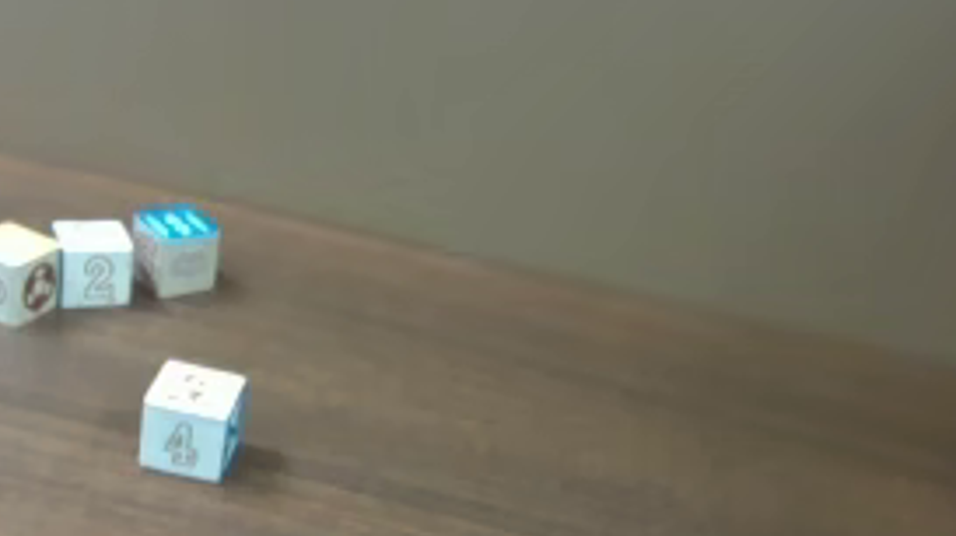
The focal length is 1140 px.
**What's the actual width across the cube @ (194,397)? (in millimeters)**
Approximately 33 millimeters.

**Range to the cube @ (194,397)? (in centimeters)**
Looks like 40.1 centimeters.

